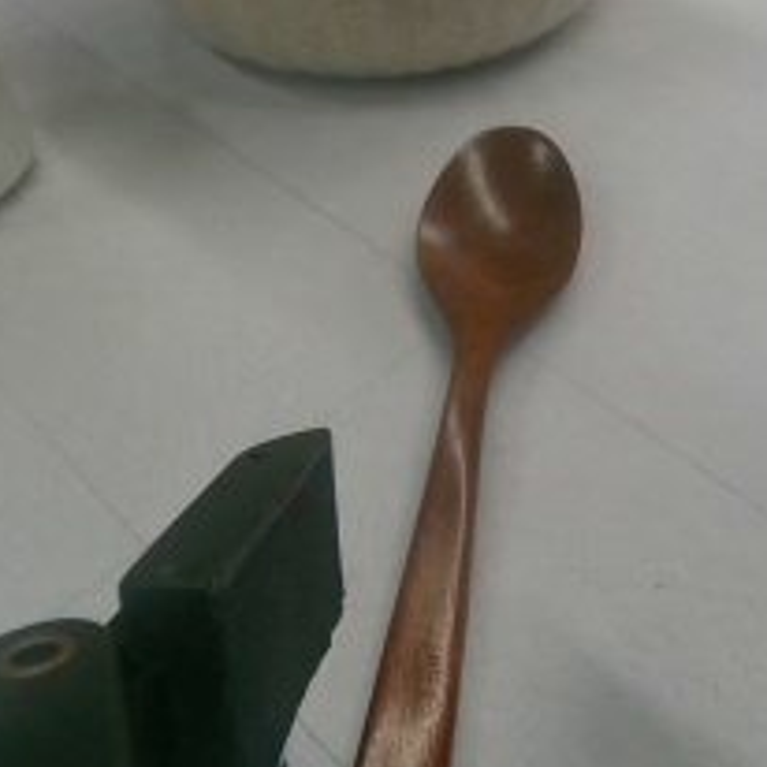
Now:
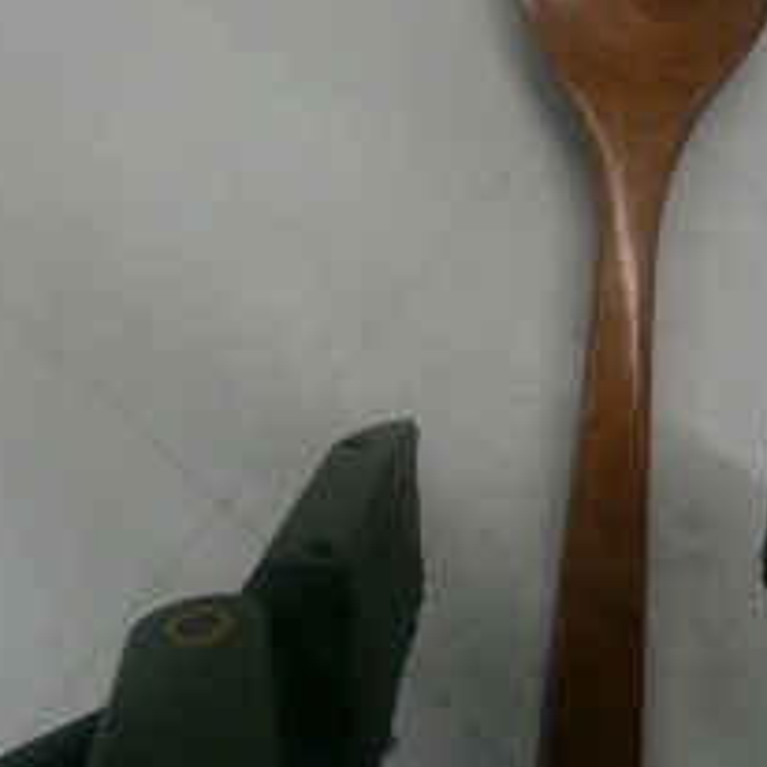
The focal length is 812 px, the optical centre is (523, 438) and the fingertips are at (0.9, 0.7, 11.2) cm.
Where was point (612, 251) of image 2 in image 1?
[456, 383]
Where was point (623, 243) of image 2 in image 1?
[464, 376]
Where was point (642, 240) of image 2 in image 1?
[478, 376]
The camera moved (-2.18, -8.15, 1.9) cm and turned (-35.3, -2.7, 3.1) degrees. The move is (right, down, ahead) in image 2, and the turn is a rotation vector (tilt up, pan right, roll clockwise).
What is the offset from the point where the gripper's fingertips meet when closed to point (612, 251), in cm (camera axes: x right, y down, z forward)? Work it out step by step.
In image 1: (456, 383)
Lens distortion: small
Without the rotation = (456, 383) rotated by (35.3, 2.7, -3.1) degrees = (462, -218)
Disparity in y = -218 - 251 = -469 px
Pixels from centre = -218 - 438 = -656 px
Depth = (focal length * move down - pixels from centre * move ahead) / disparity = (812 * (-8.15) - (-656) * 1.9) / (-469) = (-6617.8 - (-1246.4)) / (-469) = -5371.4 / (-469) = 11.5 cm
Right of the camera = (x - centre x) * depth / focal length = (612 - 523) * 11.5 / 812 = 1.3 cm
Down from the camera = (y - centre y) * depth / focal length = (251 - 438) * 11.5 / 812 = -2.6 cm
Offset = (right, down, depth) - fingertips = (1.3, -2.6, 11.5) - (0.9, 0.7, 11.2) = (0.4, -3.3, 0.3) cm
Between the fingers? no
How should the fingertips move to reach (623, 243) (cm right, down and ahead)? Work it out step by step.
In image 1: (464, 376)
Lens distortion: small
Without the rotation = (464, 376) rotated by (35.3, 2.7, -3.1) degrees = (471, -230)
Disparity in y = -230 - 243 = -473 px
Pixels from centre = -230 - 438 = -668 px
Depth = (focal length * move down - pixels from centre * move ahead) / disparity = (812 * (-8.15) - (-668) * 1.9) / (-473) = (-6617.8 - (-1269.2)) / (-473) = -5348.6 / (-473) = 11.3 cm
Right of the camera = (x - centre x) * depth / focal length = (623 - 523) * 11.3 / 812 = 1.4 cm
Down from the camera = (y - centre y) * depth / focal length = (243 - 438) * 11.3 / 812 = -2.7 cm
Offset = (right, down, depth) - fingertips = (1.4, -2.7, 11.3) - (0.9, 0.7, 11.2) = (0.5, -3.4, 0.1) cm
Between the fingers? no
